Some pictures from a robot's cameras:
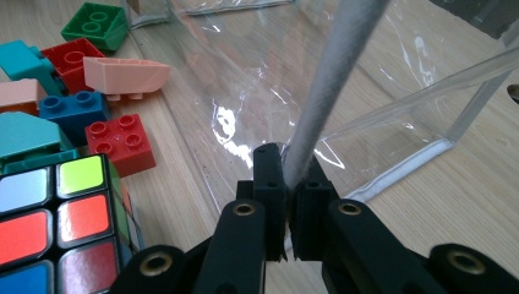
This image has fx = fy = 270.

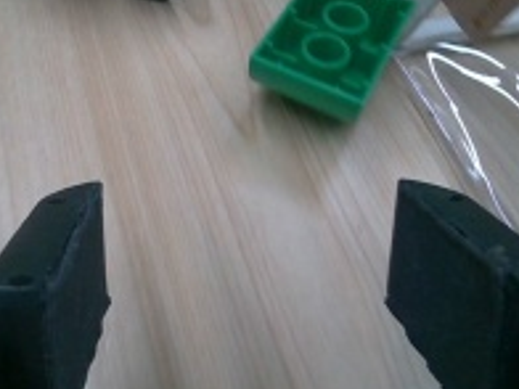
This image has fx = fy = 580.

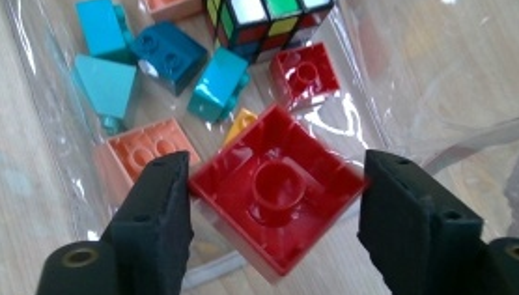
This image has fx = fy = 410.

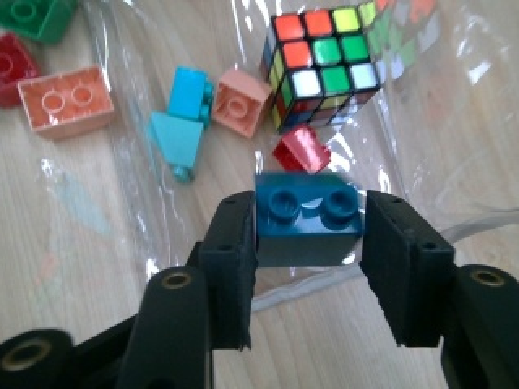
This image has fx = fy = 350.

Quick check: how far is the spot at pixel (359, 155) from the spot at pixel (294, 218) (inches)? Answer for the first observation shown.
5.4 inches
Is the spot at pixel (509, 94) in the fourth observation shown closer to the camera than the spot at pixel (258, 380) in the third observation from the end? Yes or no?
no
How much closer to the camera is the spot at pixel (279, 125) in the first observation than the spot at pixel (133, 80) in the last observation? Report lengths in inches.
1.6 inches
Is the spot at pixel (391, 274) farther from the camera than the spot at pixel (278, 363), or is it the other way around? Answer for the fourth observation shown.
the spot at pixel (278, 363)
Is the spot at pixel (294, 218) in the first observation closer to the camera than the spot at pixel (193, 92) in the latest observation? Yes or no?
yes
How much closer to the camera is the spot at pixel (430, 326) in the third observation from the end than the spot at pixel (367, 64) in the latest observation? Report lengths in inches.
4.6 inches
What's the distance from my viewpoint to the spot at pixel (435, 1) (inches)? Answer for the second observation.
6.7 inches
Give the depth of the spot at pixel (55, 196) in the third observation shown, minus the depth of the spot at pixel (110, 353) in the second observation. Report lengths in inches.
3.8 inches
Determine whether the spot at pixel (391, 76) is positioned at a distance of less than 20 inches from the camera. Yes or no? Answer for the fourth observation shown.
yes
